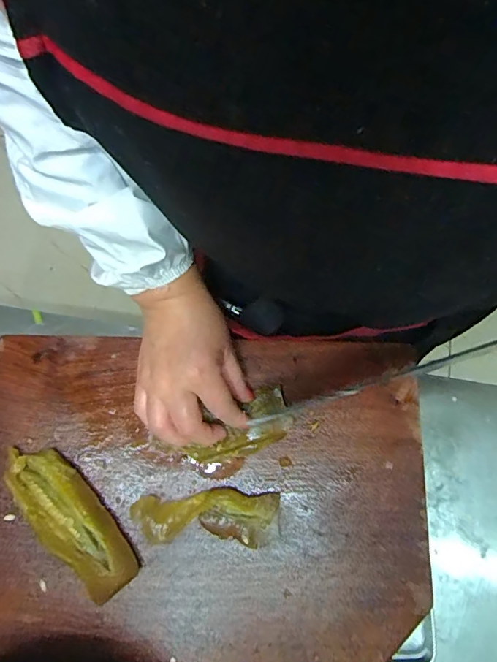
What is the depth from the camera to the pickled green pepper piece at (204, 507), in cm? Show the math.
Opposite edges: (130, 513), (277, 519)
Physical size parallel to the image plane ≈ 12.7 cm
Size in pixels = √((277 − 130)² + (519 − 513)²) = 147 px
Focal length ≈ 450 px
Distance = focal length × physical size ÷ size in pixels = 450 × 12.7 ÷ 147 = 38.9 cm
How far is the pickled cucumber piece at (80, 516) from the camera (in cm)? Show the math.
Opposite edges: (11, 446), (123, 587)
Physical size parallel to the image plane ≈ 15.1 cm
Size in pixels = √((123 − 11)² + (587 − 446)²) = 180 px
Distance = focal length × physical size ÷ size in pixels = 450 × 15.1 ÷ 180 = 37.8 cm
